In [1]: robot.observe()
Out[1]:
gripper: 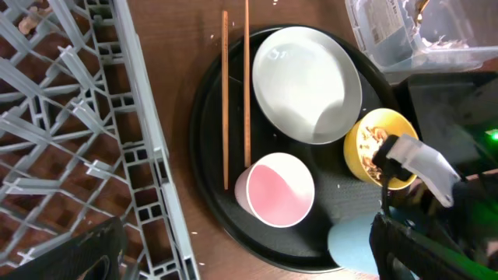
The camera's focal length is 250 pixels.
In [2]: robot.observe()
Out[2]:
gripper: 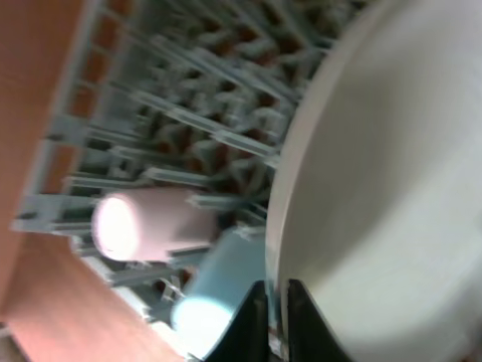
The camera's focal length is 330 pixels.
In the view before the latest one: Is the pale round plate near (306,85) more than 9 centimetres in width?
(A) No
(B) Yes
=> (B)
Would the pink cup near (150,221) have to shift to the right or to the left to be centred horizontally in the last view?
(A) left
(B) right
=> (B)
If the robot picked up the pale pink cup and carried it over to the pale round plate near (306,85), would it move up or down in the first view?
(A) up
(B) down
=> (A)
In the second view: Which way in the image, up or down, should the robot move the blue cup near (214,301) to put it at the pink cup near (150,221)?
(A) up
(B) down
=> (A)
